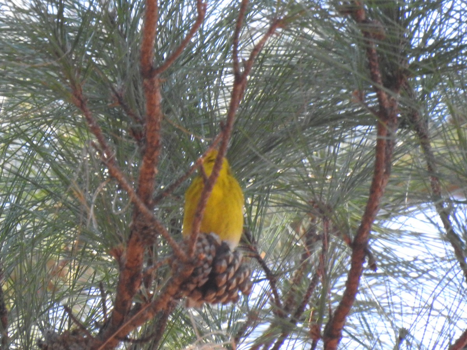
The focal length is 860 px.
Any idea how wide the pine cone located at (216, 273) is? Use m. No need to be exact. About 0.06 m.
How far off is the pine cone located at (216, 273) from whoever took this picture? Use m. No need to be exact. About 0.77 m.
